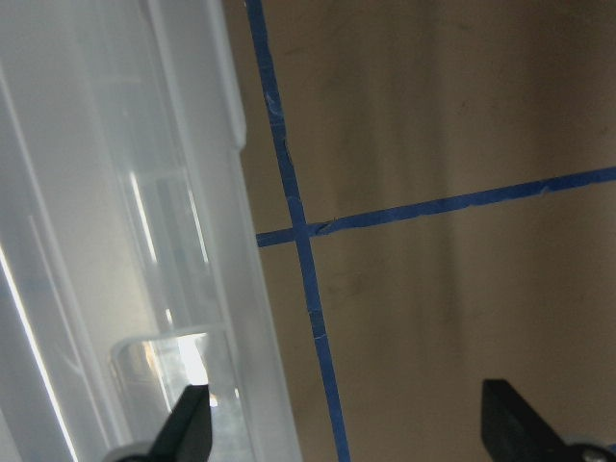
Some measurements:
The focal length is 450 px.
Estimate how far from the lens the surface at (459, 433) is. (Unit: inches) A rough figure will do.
Depth: 15 inches.
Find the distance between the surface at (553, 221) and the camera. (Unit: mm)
It's about 324 millimetres away.
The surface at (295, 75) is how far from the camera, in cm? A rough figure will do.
Estimated at 29 centimetres.
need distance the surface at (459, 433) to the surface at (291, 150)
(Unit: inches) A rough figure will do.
About 11 inches.
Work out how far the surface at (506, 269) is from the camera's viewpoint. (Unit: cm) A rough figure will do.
Estimated at 33 centimetres.
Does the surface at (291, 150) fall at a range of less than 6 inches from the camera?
No.
